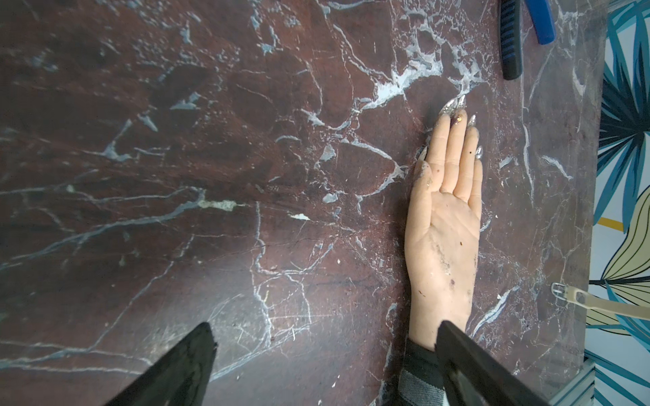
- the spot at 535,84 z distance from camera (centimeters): 32.1
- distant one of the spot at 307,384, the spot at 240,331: spot at 307,384
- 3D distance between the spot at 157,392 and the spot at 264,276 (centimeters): 9.0
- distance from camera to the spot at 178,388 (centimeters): 7.3
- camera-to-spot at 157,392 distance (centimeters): 6.4
